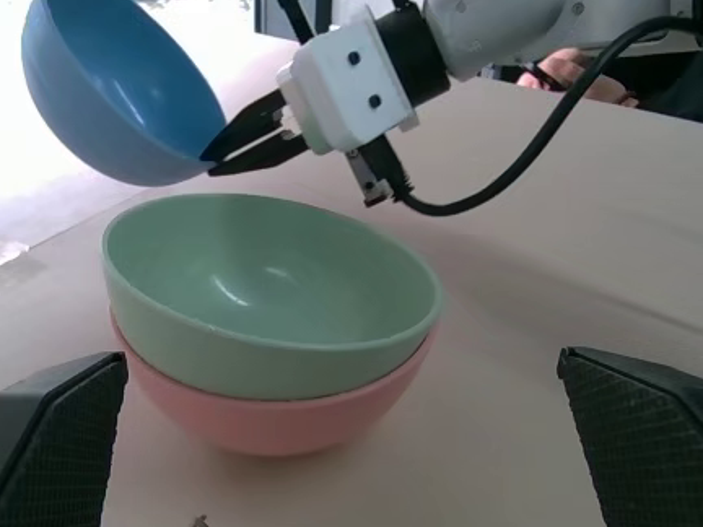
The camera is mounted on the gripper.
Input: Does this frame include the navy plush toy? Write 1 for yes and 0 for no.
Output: 0
Input: What's the distance to the salmon-pink bowl seen at (272, 407) from the camera position? It may not be in the frame, in which case answer "None".
Output: The salmon-pink bowl seen at (272, 407) sits about 203 mm away.
Input: What's nearer the camera in this picture, the point at (428, 17) or the point at (283, 418)?
Output: The point at (283, 418) is nearer the lens.
